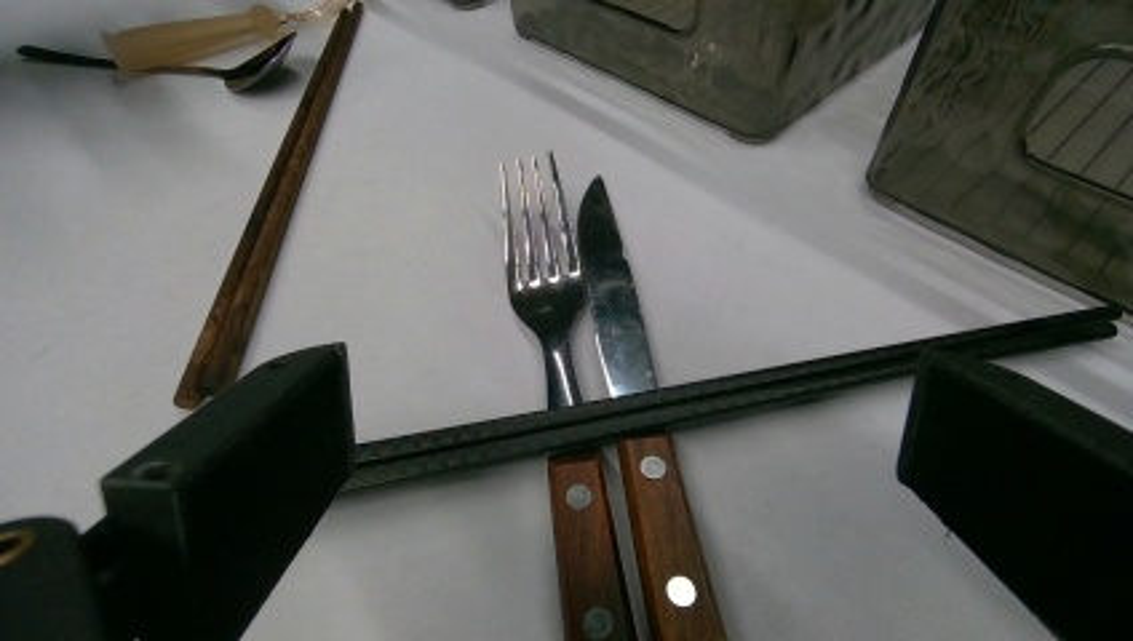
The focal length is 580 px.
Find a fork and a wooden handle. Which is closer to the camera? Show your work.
Fork: at (541, 252), depth ≈ 19.1 cm
Wooden handle: at (682, 607), depth ≈ 11.5 cm
Compare the depths: 11.5 < 19.1
Answer: wooden handle
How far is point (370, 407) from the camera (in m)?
0.162
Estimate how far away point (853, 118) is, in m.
0.221
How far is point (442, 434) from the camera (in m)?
0.145
